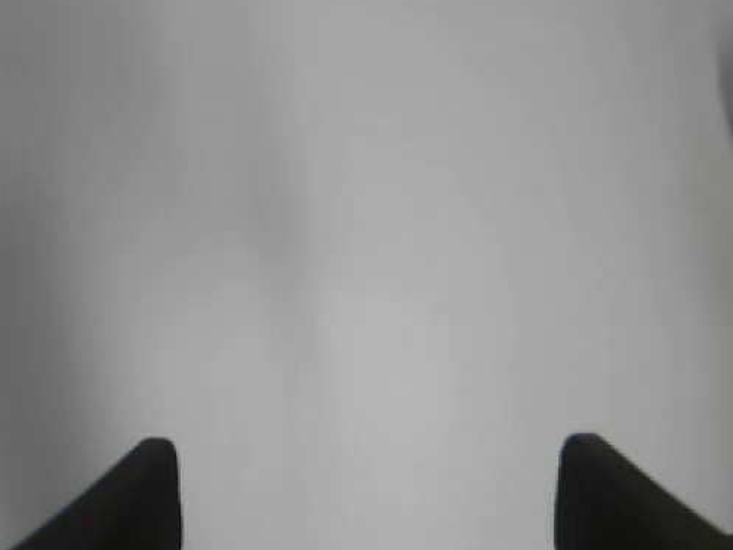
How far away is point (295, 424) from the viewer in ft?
1.020

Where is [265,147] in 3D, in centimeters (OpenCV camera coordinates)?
(-4.2, -5.3, 30.1)

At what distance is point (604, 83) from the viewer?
30.8 cm

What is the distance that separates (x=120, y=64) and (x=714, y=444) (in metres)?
0.299

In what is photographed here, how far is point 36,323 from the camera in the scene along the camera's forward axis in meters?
0.300

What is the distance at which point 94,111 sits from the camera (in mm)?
295

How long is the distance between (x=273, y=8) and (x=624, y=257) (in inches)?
7.08

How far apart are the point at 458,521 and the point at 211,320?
0.138 m

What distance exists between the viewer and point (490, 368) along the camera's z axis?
1.033ft

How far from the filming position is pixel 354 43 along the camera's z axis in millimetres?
300

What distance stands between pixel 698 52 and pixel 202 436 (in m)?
0.264

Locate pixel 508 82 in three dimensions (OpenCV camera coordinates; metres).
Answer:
(0.059, -0.080, 0.306)

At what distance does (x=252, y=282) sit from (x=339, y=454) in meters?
0.083

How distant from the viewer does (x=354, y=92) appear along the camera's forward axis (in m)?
0.301

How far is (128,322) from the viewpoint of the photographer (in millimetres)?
302

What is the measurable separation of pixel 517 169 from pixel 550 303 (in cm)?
5.9

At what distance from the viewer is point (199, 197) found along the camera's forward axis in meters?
0.300

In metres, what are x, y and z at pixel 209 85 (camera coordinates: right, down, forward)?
(-0.064, -0.077, 0.297)
